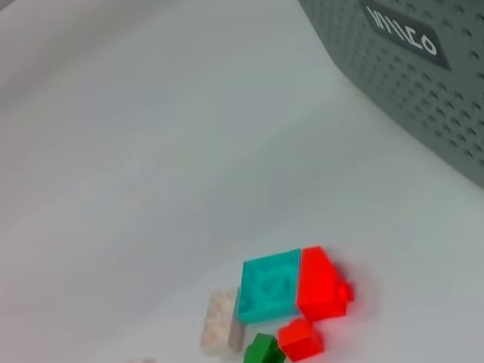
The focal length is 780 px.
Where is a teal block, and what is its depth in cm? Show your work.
Position in the image: (269, 278)
Opposite edges: (266, 320), (269, 256)
Apparent size = √((269 - 266)² + (320 - 256)²) = 64 px
True size ≈ 3.2 cm
Distance from the camera = focal length × true size / apparent size = 780 × 3.2 / 64 = 39.0 cm
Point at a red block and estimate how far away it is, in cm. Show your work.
Position in the image: (300, 342)
Opposite edges: (280, 349), (316, 331)
Apparent size = √((316 - 280)² + (349 - 331)²) = 40 px
True size ≈ 1.7 cm
Distance from the camera = focal length × true size / apparent size = 780 × 1.7 / 40 = 33.1 cm
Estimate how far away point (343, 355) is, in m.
0.338
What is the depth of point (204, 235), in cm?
42.2
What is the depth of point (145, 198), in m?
0.463
